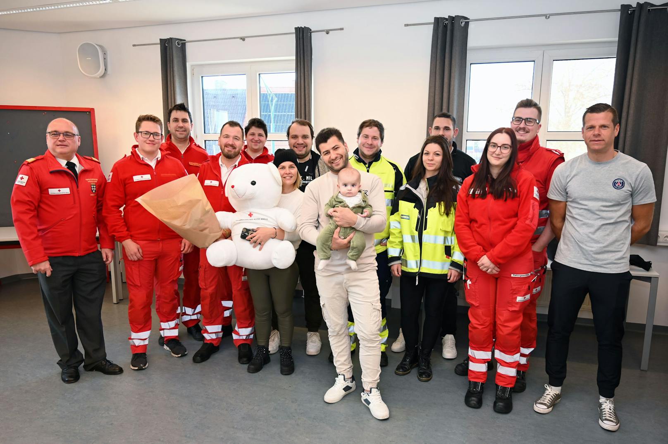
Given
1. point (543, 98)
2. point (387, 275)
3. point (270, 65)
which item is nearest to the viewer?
point (387, 275)

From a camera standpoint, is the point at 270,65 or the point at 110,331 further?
the point at 270,65

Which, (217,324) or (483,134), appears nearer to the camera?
(217,324)

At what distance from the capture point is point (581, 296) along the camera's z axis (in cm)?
231

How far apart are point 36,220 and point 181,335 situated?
1.50m

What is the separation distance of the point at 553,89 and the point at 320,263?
3.41 m

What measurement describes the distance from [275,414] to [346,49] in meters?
3.77

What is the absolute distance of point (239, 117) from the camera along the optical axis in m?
5.26

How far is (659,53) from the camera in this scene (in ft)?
11.3

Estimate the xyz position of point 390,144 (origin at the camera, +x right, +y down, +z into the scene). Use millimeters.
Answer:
(628, -866, 4504)

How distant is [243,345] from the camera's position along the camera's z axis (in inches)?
118

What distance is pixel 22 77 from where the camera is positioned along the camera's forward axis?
514 centimetres

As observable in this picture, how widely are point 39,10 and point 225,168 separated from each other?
3.45 meters

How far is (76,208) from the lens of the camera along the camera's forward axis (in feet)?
8.45

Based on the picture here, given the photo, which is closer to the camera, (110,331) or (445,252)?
(445,252)

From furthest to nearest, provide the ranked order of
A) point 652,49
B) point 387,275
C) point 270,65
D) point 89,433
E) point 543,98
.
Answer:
point 270,65, point 543,98, point 652,49, point 387,275, point 89,433

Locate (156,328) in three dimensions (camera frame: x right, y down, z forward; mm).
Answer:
(-1591, 955, 3602)

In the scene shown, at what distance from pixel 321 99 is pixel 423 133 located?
1.24 m

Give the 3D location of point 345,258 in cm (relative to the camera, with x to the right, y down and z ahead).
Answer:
(7, 21, 231)

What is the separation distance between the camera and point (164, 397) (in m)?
2.53

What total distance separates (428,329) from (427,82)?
9.02 feet

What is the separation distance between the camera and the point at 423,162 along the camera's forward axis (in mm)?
2615

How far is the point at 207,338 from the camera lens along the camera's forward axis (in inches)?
121
